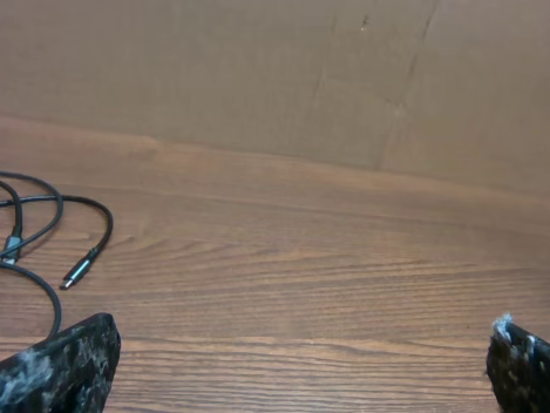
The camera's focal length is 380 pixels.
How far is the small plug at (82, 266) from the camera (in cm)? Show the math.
Actual size: about 4.2 cm
Edges: (61, 288), (97, 252)
Apparent size = sqrt((97 - 61)^2 + (288 - 252)^2) = 51 px
Depth = focal length * actual size / apparent size = 380 * 4.2 / 51 = 31.3 cm
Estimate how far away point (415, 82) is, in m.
0.621
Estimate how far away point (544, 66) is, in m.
0.649
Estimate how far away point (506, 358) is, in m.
0.088
